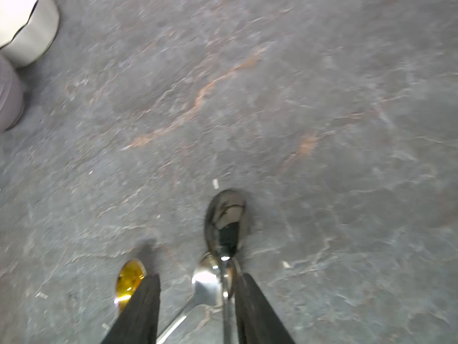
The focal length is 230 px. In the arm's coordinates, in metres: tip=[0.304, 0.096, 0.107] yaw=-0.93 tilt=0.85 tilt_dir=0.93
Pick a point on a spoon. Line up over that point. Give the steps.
Spoon: at (207, 276)
Going straight down, the gripper lands at: (234, 265)
Offset right in the picture: about -0.024 m
Offset up in the picture: about -0.009 m
Picture right, in the arm's axes = (cos(yaw), sin(yaw)) = (cos(-0.93), sin(-0.93)) = (0.598, -0.802)
Picture up, in the arm's axes = (-sin(yaw), cos(yaw)) = (0.802, 0.598)
Move = offset right * picture right + offset up * picture up = -0.024 * (0.598, -0.802) + (-0.009) * (0.802, 0.598) = (-0.022, 0.014) m
Goal = tip + move = (0.304, 0.096) + (-0.022, 0.014) = (0.282, 0.110) m
Distance to move = sqrt((-0.022)^2 + 0.014^2) = 0.026 m
Lined up already (within 0.02 m)? 0.026 >= 0.02, so no
